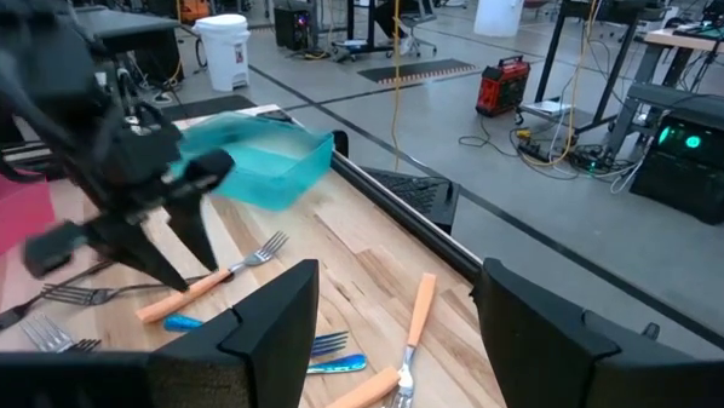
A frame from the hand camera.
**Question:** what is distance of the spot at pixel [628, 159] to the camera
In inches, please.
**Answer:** About 112.6 in.

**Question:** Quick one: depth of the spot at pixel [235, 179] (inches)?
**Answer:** It's roughly 24.6 in from the lens.

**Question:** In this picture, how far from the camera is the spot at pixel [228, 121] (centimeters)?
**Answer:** Somewhere near 79.4 cm.

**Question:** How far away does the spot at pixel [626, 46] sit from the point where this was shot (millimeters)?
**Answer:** Depth: 2901 mm.

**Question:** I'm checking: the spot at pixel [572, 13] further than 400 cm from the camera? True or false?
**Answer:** False

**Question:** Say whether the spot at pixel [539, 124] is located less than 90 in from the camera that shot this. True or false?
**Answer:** False

